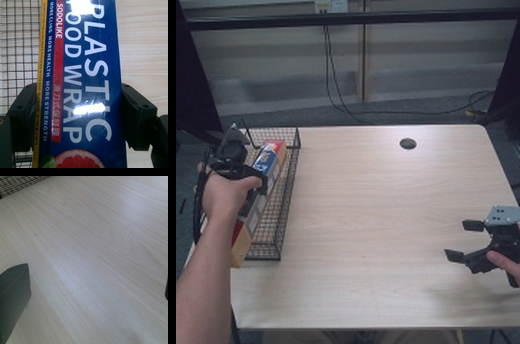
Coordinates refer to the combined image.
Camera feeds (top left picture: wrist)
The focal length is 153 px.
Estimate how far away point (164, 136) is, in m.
0.061
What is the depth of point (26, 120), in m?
0.070
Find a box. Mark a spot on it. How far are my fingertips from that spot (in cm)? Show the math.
Where the fingertips would meet: pixel (74, 94), depth ≈ 11.4 cm
Box: pixel (85, 84), depth ≈ 8.6 cm
Forward = object depth - fingertip depth = 8.6 - 11.4 = -2.8 cm
Right of the fingertips ≈ 0.4 cm
Down from the fingertips ≈ -0.7 cm
Distance = √(forward² + right² + down²) = √((-2.8)² + 0.4² + (-0.7)²) = 2.9 cm
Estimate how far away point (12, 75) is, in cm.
23.9
